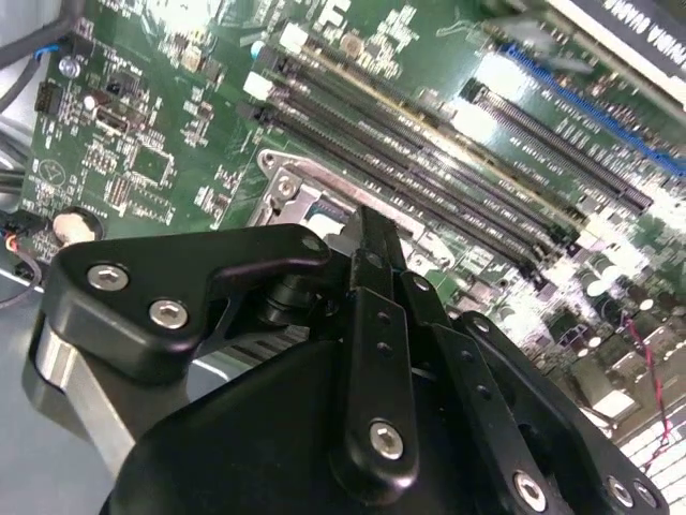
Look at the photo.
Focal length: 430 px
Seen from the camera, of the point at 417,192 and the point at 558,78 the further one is the point at 417,192.
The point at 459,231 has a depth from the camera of 7.8 in.
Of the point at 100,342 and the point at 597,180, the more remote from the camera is the point at 597,180.
